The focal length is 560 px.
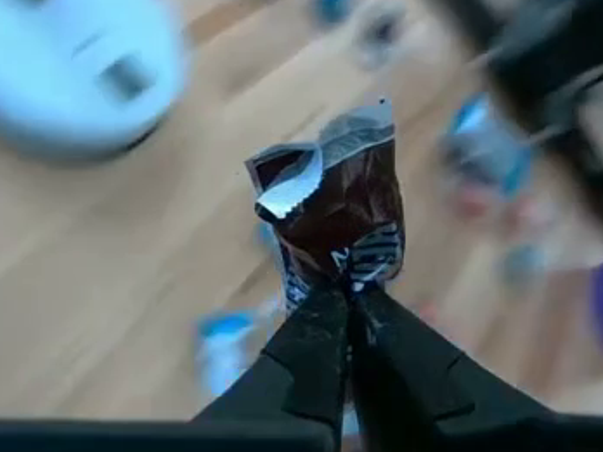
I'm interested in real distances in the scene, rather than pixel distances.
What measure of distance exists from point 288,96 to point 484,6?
14.04 inches

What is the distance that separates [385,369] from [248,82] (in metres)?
0.356

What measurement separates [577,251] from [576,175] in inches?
4.17

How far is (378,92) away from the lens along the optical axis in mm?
492

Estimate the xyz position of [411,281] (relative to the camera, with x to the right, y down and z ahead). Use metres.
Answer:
(0.085, 0.043, 0.433)

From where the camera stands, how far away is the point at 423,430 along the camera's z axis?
6.3 cm

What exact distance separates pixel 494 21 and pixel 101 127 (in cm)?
52.5

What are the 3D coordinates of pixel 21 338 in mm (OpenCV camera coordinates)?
(-132, 53, 264)

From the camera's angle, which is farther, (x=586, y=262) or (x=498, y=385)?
(x=586, y=262)

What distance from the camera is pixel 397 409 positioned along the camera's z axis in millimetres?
72

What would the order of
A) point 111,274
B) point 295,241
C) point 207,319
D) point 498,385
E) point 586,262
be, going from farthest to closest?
point 586,262, point 207,319, point 111,274, point 295,241, point 498,385

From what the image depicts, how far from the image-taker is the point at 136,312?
30.1 cm

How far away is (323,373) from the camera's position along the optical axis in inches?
2.75

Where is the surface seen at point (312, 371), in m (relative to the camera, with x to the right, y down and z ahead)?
(0.001, 0.018, 0.070)

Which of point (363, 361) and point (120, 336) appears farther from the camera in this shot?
point (120, 336)

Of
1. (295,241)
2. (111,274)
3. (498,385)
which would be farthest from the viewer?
(111,274)

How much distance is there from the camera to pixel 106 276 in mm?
298

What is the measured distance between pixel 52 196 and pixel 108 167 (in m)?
0.037

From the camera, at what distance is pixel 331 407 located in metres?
0.062

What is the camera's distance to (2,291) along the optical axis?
26.7cm

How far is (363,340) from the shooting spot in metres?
0.087

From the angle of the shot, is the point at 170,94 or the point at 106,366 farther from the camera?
the point at 170,94

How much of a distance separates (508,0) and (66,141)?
607mm
